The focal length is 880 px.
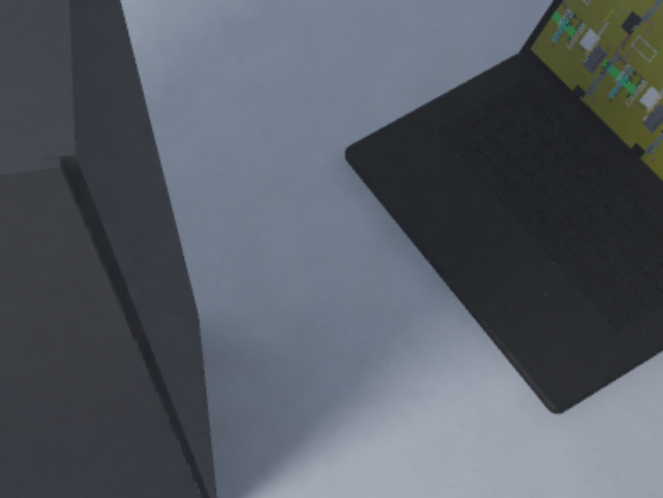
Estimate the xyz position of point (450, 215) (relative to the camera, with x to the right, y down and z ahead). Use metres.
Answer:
(0.110, -0.029, 0.865)

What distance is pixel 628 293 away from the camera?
0.828 m

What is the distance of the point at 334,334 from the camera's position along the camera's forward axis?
0.814 m

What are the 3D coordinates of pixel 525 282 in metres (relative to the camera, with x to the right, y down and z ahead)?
(0.173, 0.032, 0.832)

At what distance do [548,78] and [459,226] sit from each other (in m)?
0.197

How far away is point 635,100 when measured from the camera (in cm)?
88.4

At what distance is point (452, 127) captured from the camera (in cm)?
91.5

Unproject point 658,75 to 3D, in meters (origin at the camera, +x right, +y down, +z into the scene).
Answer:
(0.290, -0.153, 0.863)

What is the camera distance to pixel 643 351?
2.628ft

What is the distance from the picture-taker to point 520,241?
85.3 centimetres

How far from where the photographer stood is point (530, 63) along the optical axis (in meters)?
0.958

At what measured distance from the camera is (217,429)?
2.507ft

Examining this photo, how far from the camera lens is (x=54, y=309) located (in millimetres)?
347
